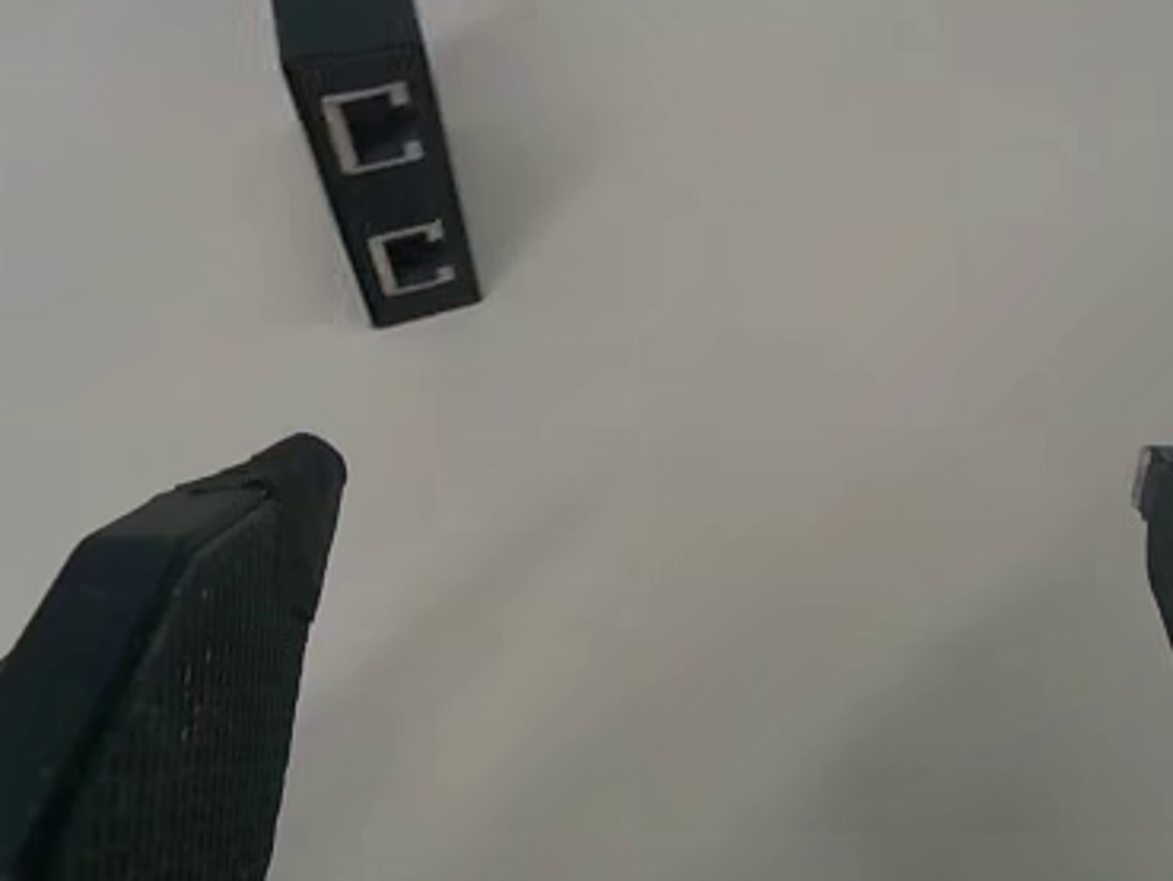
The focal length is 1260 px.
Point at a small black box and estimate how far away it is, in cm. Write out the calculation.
Position in the image: (354, 55)
Opposite edges: (298, 105), (428, 73)
Size in the image = √((428 - 298)² + (105 - 73)²) = 134 px
True size ≈ 1.7 cm
Depth = focal length × true size / size in the image = 1260 × 1.7 / 134 = 16.0 cm
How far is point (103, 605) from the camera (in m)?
0.069
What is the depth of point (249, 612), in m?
0.082
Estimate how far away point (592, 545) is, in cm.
16.0
